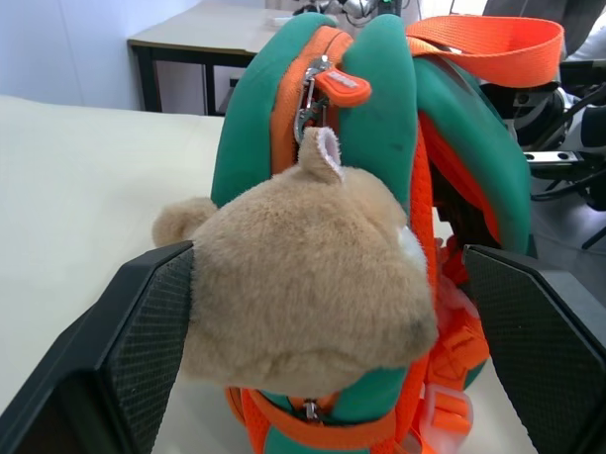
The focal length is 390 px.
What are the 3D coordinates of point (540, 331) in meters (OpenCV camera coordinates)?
(0.044, 0.019, 0.070)

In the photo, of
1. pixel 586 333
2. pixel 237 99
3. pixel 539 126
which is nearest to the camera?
pixel 586 333

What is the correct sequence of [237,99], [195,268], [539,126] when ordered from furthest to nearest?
[539,126] > [237,99] > [195,268]

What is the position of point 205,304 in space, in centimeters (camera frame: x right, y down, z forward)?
(-2.4, 1.9, 9.3)

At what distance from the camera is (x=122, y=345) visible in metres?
0.061

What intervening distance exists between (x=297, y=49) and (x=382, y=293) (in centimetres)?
9.3

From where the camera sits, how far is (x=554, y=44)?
15.1 cm

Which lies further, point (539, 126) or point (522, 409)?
point (539, 126)

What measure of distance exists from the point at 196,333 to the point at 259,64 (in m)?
0.092

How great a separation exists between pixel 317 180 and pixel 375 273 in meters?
0.026

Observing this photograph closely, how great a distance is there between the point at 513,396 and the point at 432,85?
3.95 inches

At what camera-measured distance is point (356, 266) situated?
3.53 inches

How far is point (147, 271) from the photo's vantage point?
75mm

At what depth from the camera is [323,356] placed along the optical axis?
3.83 inches

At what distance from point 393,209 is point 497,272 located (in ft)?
0.093

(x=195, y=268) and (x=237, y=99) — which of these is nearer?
(x=195, y=268)

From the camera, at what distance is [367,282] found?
0.091 meters

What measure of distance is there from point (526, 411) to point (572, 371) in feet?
0.056

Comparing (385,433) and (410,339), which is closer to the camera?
(410,339)

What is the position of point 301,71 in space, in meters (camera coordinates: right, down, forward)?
(-0.001, -0.052, 0.129)

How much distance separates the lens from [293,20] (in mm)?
150

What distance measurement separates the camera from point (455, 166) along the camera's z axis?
14.2cm

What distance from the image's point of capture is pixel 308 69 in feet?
0.423
